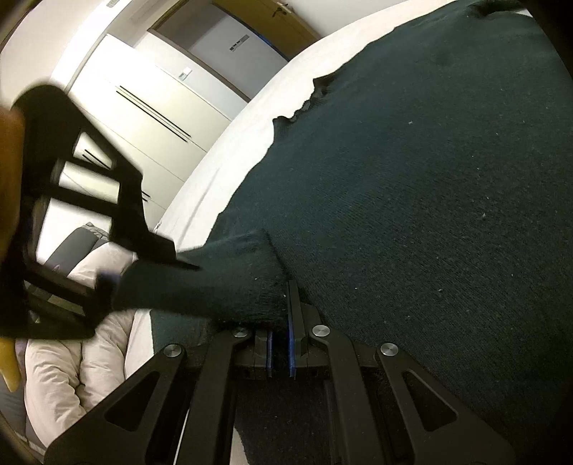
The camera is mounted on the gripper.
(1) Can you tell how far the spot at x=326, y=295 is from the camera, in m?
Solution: 0.114
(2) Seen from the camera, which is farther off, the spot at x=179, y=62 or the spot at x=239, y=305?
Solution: spot at x=179, y=62
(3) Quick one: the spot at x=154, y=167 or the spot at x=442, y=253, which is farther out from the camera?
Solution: spot at x=154, y=167
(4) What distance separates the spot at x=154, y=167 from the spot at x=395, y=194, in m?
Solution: 2.636
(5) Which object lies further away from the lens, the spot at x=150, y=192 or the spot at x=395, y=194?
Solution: spot at x=150, y=192
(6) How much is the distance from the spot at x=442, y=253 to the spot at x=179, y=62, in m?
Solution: 3.284
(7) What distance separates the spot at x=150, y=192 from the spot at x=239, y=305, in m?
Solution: 2.684
